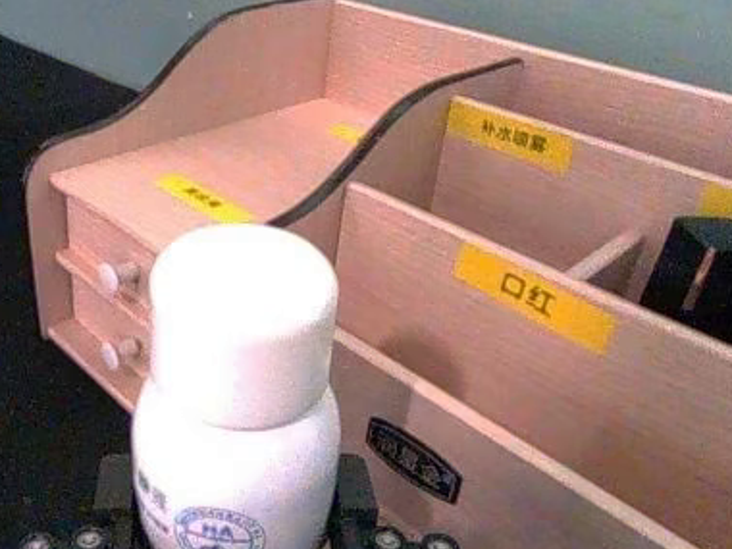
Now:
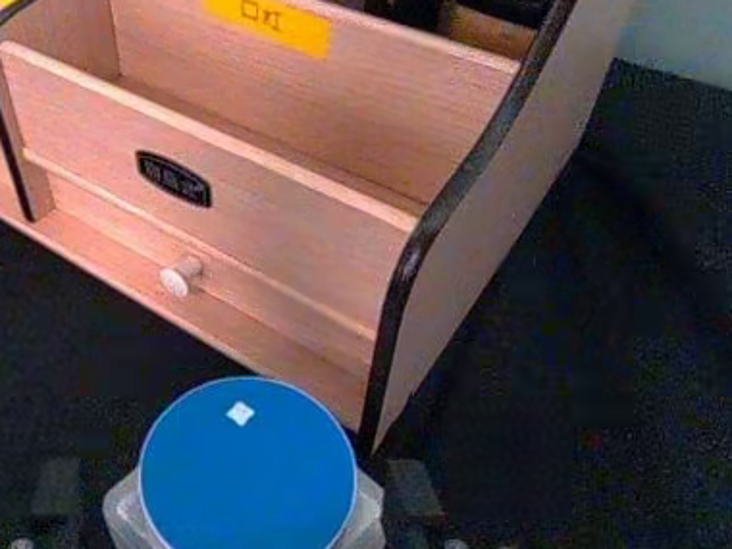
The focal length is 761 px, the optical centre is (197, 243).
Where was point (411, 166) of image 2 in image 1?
[696, 500]
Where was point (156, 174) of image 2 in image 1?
[391, 448]
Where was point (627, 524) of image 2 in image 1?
out of view
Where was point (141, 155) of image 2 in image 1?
[377, 423]
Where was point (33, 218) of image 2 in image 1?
hidden
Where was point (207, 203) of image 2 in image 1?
[451, 498]
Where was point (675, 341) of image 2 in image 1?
out of view
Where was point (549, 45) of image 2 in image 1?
out of view
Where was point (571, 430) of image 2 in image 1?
out of view
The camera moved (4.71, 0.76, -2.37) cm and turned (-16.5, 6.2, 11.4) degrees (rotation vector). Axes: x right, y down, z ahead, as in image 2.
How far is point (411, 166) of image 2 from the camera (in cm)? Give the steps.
In image 1: (696, 500)
Lens distortion: small
With the camera's turn undone = (696, 500) rotated by (16.5, -6.2, -11.4) degrees = (587, 180)
Disparity in x = 587 - 411 = 176 px
Pixels from centre = 587 - 197 = 390 px
Depth = (focal length × move right - pixels from centre × move ahead) / disparity = (761 × 4.71 - 390 × (-2.37)) / 176 = (3584.31 - (-924.3)) / 176 = 4508.61 / 176 = 25.6 cm
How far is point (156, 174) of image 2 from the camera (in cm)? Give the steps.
In image 1: (391, 448)
Lens distortion: small
With the camera's turn undone = (391, 448) rotated by (16.5, -6.2, -11.4) degrees = (315, 191)
Disparity in x = 315 - 156 = 159 px
Pixels from centre = 315 - 197 = 118 px
Depth = (focal length × move right - pixels from centre × move ahead) / disparity = (761 × 4.71 - 118 × (-2.37)) / 159 = (3584.31 - (-279.66)) / 159 = 3863.97 / 159 = 24.3 cm
